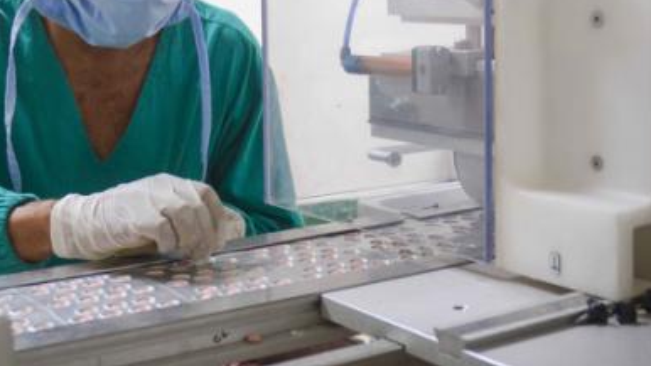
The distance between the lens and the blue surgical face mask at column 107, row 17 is 172.5 cm.
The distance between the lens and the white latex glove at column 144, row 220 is 141.2 cm.
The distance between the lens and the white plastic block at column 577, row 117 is 126.4 cm.
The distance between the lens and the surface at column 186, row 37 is 185.1 cm.
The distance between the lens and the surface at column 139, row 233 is 141.2 cm.
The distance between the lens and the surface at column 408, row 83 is 143.4 cm.
